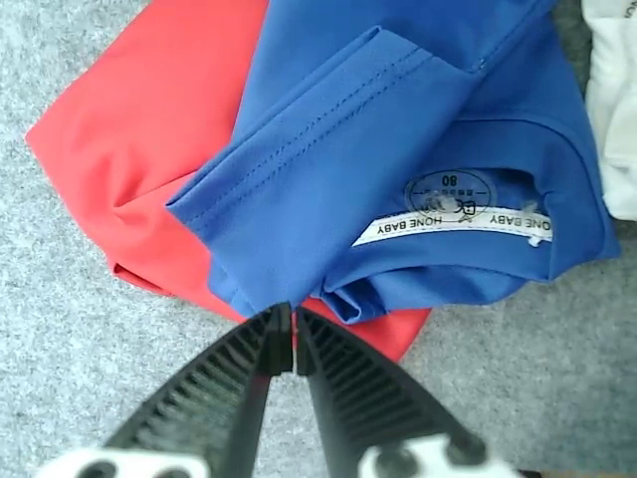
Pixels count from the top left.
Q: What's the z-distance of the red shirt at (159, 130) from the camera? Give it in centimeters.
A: Looks like 19.4 centimeters.
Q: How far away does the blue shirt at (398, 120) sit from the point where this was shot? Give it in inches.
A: The depth is 6.5 inches.
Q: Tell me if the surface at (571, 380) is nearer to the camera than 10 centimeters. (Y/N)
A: N
